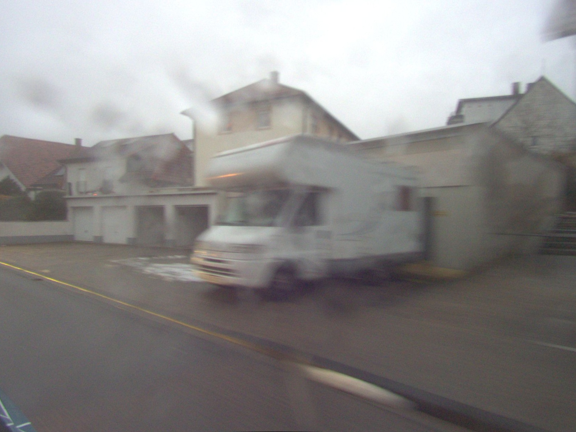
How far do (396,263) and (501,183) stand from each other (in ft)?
12.2

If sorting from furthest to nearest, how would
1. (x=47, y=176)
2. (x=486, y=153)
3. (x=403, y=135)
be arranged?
(x=47, y=176) > (x=403, y=135) > (x=486, y=153)

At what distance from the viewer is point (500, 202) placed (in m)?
9.46

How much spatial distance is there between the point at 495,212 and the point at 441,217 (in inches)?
49.9

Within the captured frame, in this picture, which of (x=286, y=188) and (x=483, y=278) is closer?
(x=286, y=188)

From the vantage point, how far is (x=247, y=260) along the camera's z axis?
5.82 metres

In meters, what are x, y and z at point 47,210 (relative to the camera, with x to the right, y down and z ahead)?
(-14.38, -0.31, 21.11)

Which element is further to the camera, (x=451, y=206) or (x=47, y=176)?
(x=47, y=176)

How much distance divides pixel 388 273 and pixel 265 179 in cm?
406

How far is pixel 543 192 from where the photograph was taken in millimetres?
12336

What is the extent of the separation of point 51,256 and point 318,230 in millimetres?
13782

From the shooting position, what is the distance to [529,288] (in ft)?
22.4

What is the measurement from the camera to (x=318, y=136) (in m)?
6.45

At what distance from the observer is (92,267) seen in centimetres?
1118

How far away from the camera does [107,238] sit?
2061 cm

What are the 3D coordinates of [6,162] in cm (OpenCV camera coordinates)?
(-2953, -548, 3692)

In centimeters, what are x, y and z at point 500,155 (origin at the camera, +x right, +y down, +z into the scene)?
(560, -154, 960)

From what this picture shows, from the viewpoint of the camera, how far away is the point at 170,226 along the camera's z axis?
1798 cm

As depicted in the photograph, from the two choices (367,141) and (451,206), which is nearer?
(451,206)

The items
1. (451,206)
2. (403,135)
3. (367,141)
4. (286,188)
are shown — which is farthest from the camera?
(367,141)

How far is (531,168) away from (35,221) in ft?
79.8

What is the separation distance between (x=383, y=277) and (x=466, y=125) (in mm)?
4370

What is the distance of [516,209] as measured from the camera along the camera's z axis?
34.1ft
